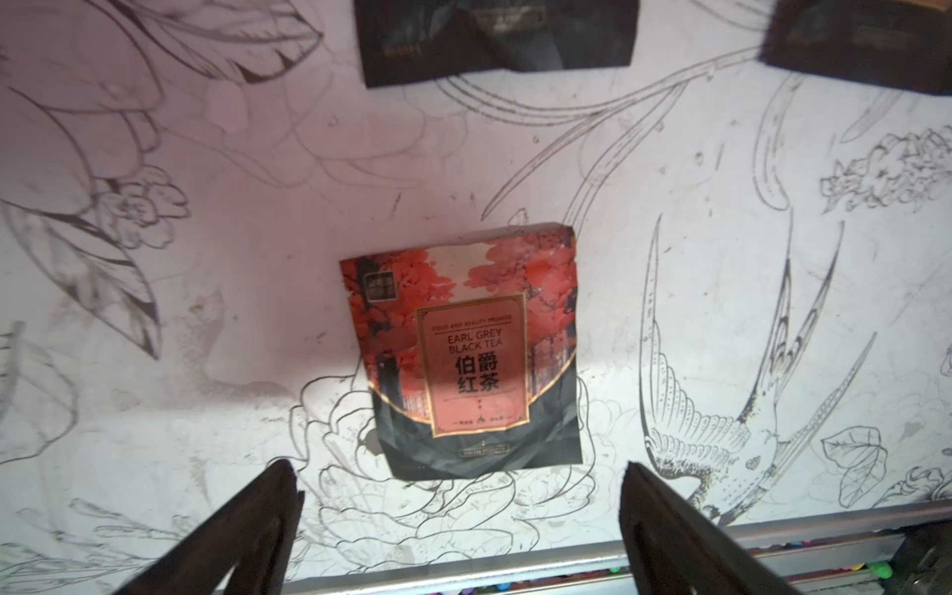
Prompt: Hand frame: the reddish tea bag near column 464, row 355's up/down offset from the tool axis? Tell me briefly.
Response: Jog 1.3 centimeters up.

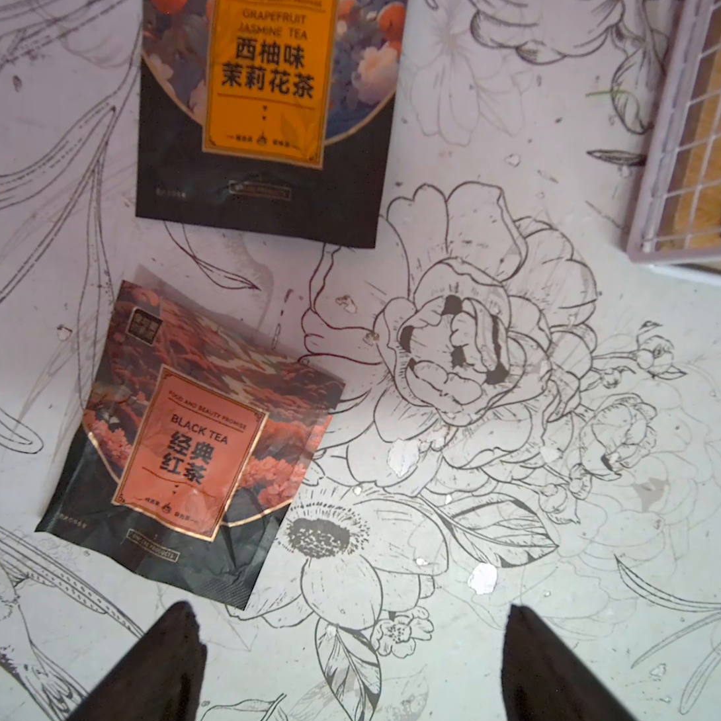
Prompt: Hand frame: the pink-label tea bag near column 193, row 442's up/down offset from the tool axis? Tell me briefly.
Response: Jog 0.2 centimeters up.

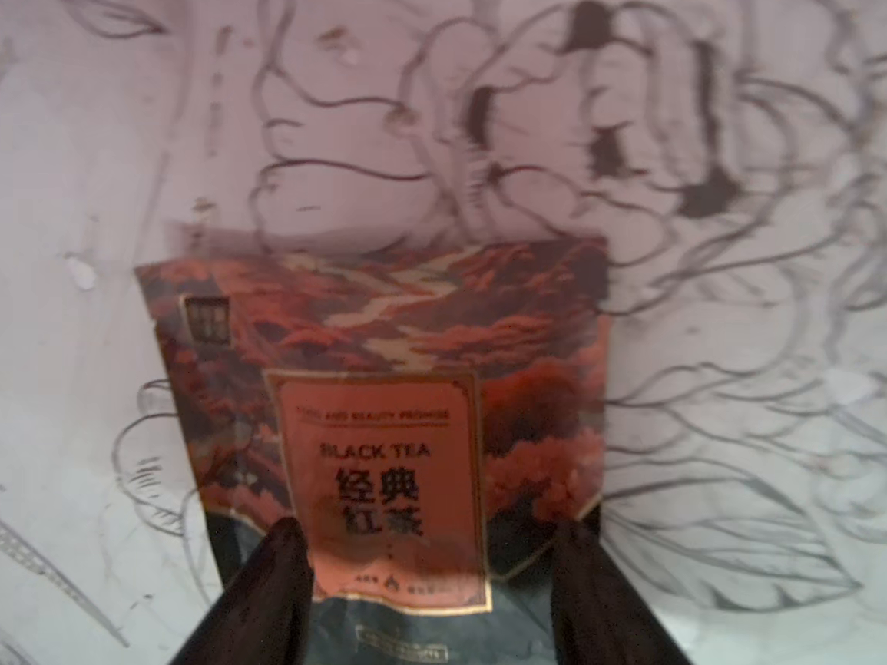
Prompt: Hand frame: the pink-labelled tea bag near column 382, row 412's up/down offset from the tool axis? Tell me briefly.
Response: Jog 2.9 centimeters up.

